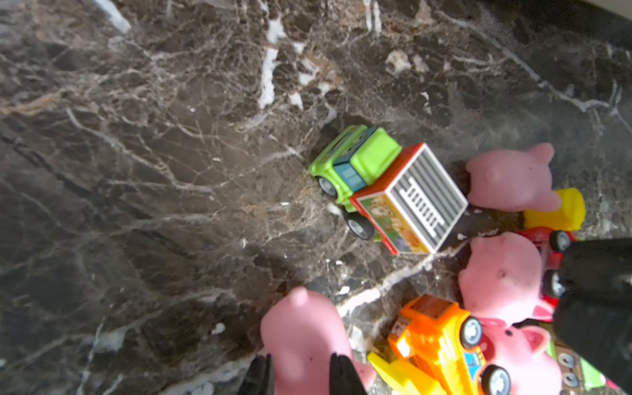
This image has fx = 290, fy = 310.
- Estimate the camera's range to the surface at (261, 72). (in cm)
- Roughly 12.4 centimetres
- Estimate the camera's range to the pink pig near (299, 338). (in cm)
- Roughly 9.6 centimetres
- Estimate the camera's range to the surface at (474, 240). (in cm)
- Roughly 16.2 centimetres
- Estimate the camera's range to the grey striped box near (390, 192). (in cm)
- Roughly 10.0 centimetres
- Estimate the camera's range to the surface at (475, 112). (in cm)
- Roughly 17.8 centimetres
- Estimate the camera's range to the surface at (470, 183). (in cm)
- Roughly 17.1 centimetres
